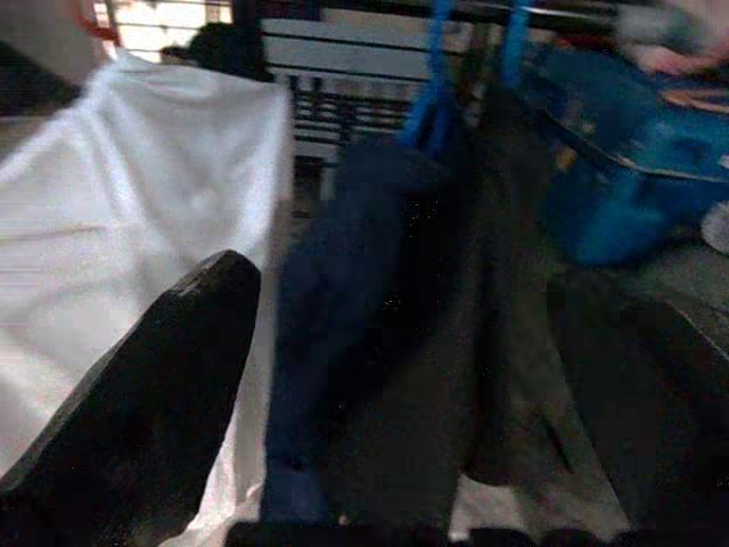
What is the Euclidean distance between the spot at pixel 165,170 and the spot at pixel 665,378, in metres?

0.380

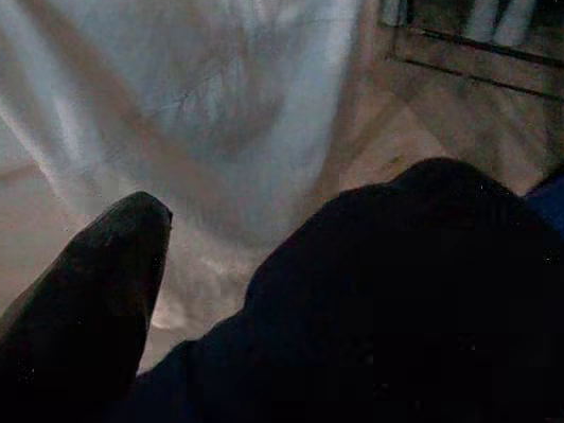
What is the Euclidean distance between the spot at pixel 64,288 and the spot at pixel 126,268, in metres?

0.011

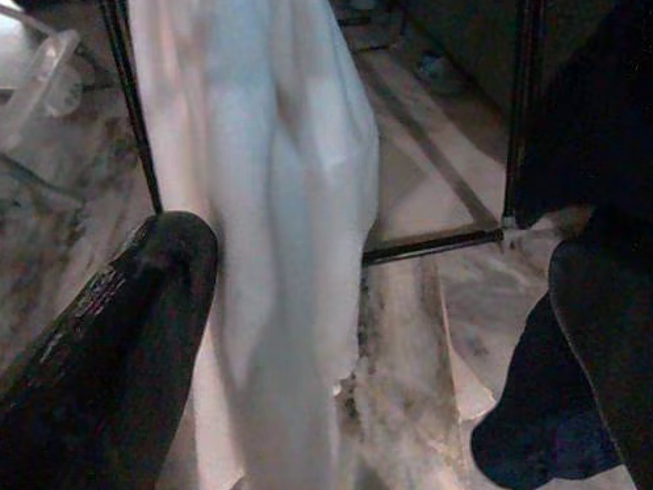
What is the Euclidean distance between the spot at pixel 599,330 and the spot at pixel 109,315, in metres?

0.071

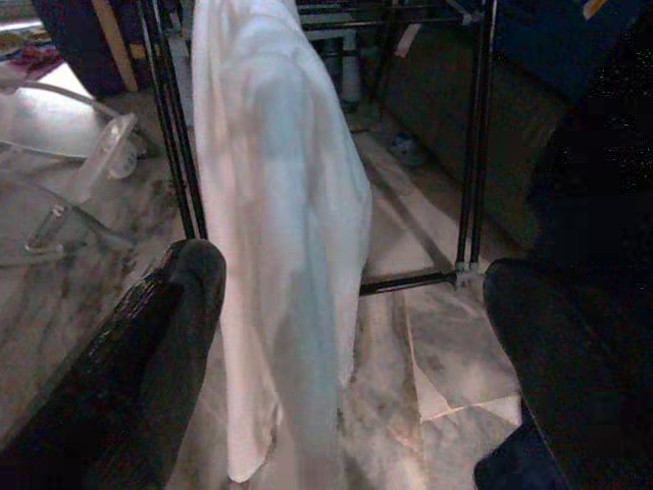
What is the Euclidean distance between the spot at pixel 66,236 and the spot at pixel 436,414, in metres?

0.938

